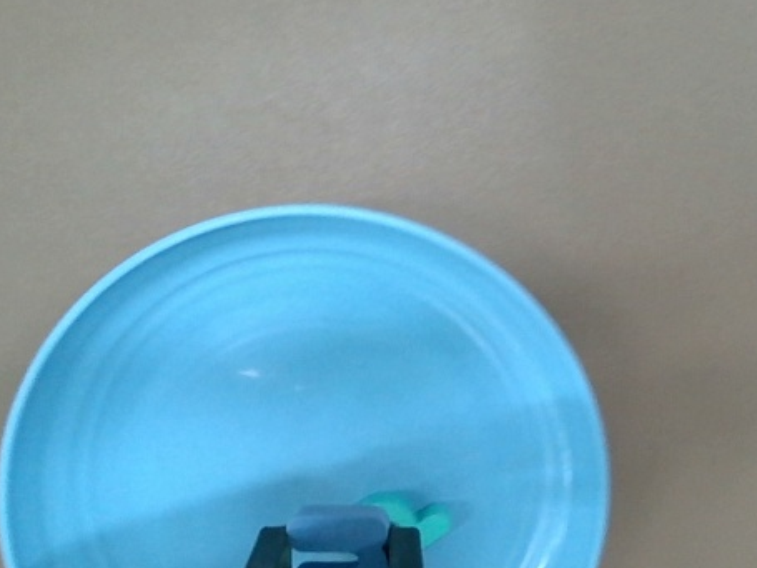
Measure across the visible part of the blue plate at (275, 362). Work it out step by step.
Actual span ≈ 18.7 cm
Edge pixels: (7, 424), (598, 416)
Span in pixels = √((598 − 7)² + (424 − 416)²) = 591 px
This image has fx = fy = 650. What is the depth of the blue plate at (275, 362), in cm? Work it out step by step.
Depth = focal length × actual span / span in pixels = 650 × 18.7 / 591 = 20.6 cm
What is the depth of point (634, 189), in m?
0.23
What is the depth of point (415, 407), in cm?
22.9
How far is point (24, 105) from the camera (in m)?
0.21
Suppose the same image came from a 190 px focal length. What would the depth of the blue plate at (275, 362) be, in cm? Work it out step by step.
Depth = focal length × actual span / span in pixels = 190 × 18.7 / 591 = 6.0 cm
